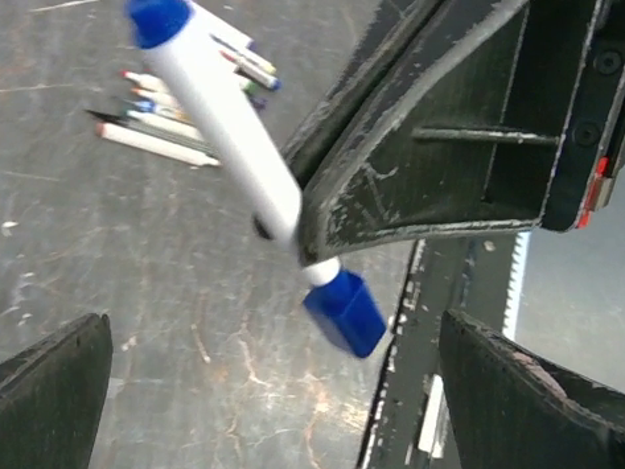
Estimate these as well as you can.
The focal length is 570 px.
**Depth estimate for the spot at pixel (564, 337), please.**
The spot at pixel (564, 337) sits about 0.617 metres away.

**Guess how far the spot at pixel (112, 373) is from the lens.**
Close to 0.415 metres.

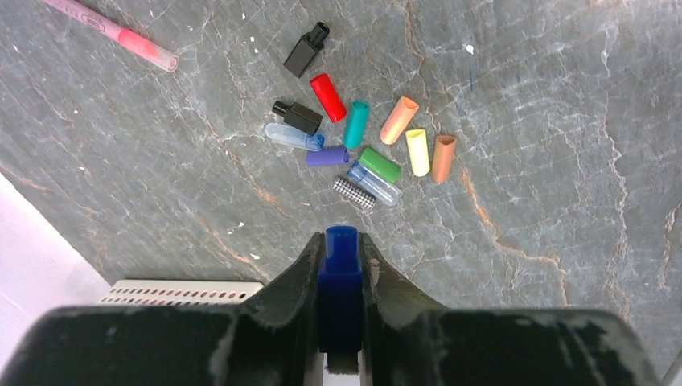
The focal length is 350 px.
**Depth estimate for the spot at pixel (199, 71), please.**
The spot at pixel (199, 71) sits about 0.246 metres away.

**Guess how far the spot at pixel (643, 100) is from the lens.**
Close to 0.179 metres.

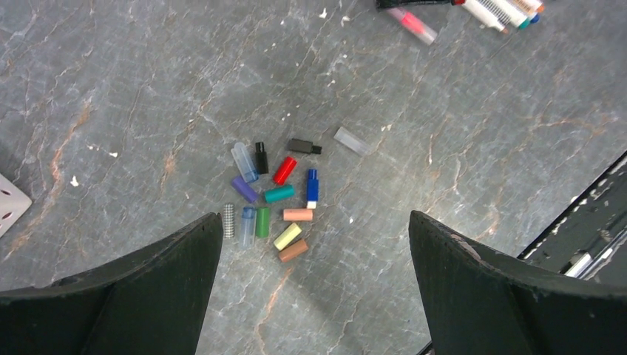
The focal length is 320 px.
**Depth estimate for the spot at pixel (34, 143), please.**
The spot at pixel (34, 143) sits about 0.321 metres away.

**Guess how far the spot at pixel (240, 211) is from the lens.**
Close to 0.337 metres.

